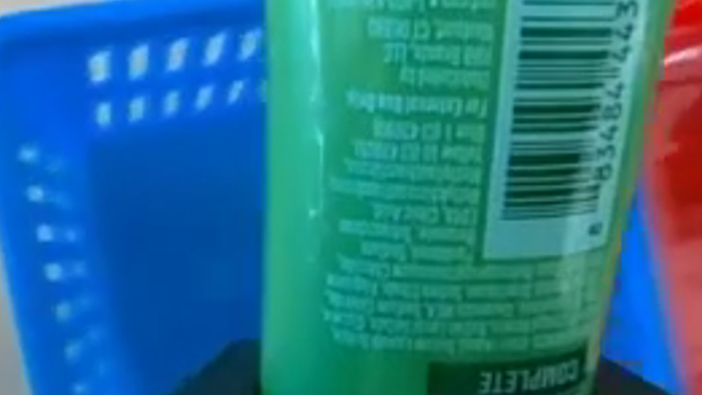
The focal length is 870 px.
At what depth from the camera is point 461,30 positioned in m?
0.065

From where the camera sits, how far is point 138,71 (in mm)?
166

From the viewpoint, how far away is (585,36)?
6.7 centimetres

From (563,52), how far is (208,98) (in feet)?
0.420

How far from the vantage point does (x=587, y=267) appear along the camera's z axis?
0.075m

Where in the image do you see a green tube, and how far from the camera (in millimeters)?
(469,170), 69 millimeters

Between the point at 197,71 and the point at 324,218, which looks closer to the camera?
the point at 324,218

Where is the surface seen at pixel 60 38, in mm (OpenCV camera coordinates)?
(-49, -27, 147)

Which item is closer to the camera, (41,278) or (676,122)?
(41,278)

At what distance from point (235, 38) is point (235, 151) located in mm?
41

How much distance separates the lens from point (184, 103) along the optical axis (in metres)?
0.184

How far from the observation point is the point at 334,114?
6.9 cm

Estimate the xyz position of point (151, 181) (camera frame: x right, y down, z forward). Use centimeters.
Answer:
(-4.5, -0.4, 19.5)

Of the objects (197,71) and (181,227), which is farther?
(181,227)

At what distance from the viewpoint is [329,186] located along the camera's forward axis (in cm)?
7.2

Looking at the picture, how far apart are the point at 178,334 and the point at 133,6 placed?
0.080 m

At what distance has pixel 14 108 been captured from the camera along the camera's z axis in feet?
0.490
